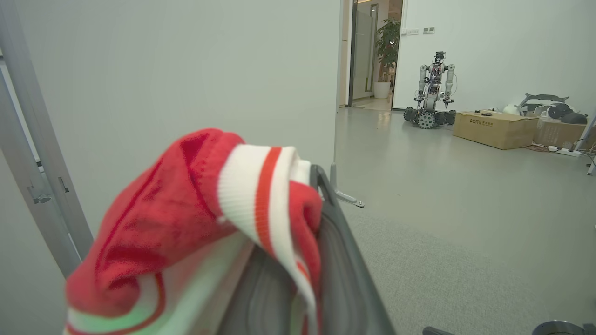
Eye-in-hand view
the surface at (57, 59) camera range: 0.3m
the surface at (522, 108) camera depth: 2.4m
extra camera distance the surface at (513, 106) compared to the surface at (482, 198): 1.2m
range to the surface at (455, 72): 2.7m
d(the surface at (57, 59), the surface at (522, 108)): 3.5m
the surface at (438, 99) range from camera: 2.7m
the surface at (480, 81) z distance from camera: 2.6m
